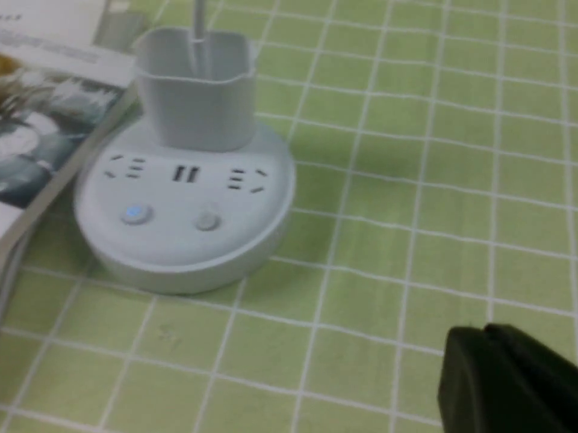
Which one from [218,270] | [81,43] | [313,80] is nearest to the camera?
[218,270]

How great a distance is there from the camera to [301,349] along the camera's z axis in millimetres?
305

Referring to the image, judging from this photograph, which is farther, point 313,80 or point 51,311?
point 313,80

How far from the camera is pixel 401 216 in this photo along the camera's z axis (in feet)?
1.189

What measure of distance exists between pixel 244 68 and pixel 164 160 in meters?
0.077

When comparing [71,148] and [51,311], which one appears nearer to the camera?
[51,311]

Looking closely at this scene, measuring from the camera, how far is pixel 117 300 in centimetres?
32.1

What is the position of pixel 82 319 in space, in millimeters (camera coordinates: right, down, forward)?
(-119, 60, 314)

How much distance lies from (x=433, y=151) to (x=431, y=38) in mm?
130

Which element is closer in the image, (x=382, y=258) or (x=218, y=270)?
(x=218, y=270)

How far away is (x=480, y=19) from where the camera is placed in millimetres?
488

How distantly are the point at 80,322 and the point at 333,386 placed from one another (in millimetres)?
148

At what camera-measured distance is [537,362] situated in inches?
3.57

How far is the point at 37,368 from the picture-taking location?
29.5 centimetres

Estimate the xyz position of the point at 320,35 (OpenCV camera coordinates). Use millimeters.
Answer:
(27, -155, 473)

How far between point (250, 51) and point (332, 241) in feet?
0.414

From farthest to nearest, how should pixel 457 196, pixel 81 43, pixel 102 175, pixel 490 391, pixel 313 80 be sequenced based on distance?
pixel 313 80
pixel 81 43
pixel 457 196
pixel 102 175
pixel 490 391

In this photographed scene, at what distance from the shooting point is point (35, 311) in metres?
0.316

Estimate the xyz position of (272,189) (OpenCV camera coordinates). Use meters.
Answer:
(-0.010, -0.016, 0.334)

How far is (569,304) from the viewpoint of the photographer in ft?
1.071

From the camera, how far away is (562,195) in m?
0.376

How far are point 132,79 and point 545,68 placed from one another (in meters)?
0.326

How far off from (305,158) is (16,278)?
203 mm
